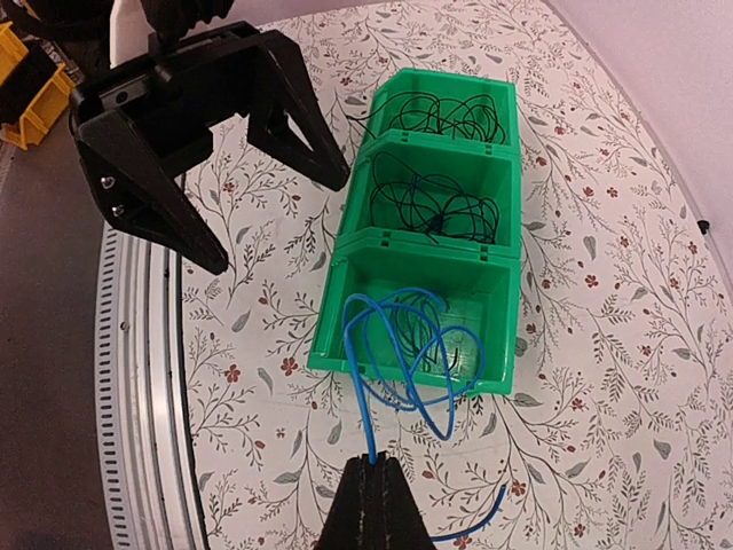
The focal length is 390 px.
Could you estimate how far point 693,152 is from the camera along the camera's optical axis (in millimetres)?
429

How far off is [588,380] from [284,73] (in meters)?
0.396

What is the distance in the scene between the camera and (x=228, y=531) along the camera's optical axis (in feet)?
1.057

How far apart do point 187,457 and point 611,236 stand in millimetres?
554

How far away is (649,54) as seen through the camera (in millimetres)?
449

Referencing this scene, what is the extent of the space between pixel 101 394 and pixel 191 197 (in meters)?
0.278

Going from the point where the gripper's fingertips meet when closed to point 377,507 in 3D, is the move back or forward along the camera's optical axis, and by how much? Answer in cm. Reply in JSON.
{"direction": "back", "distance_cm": 2.1}

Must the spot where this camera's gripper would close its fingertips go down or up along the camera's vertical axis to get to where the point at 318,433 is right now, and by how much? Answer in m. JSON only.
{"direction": "down", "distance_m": 0.106}

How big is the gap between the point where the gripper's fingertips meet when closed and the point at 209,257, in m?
0.093

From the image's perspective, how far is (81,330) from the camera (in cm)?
40.9

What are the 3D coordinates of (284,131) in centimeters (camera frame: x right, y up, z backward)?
(-4.6, 7.8, -20.2)

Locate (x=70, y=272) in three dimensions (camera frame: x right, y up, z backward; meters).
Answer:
(-0.422, 0.000, -0.443)

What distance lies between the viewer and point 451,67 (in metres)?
0.544

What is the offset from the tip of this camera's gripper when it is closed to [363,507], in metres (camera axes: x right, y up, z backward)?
(-0.002, 0.005, 0.023)

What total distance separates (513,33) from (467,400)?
0.618 meters

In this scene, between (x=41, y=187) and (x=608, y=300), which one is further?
(x=41, y=187)

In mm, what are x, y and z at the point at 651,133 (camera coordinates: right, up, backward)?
(453, 222, -485)

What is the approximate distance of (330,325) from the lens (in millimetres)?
359

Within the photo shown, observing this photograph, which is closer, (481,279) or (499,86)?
(481,279)

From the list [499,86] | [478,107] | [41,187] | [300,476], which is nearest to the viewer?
[300,476]

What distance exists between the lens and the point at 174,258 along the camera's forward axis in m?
0.443

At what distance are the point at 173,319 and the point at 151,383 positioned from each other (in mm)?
79

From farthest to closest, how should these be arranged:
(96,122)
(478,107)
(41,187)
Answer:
1. (41,187)
2. (478,107)
3. (96,122)

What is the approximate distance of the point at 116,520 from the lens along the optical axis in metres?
0.320

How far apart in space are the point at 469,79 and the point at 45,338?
0.656m

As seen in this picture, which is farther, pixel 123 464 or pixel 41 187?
pixel 41 187

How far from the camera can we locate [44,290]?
435 mm
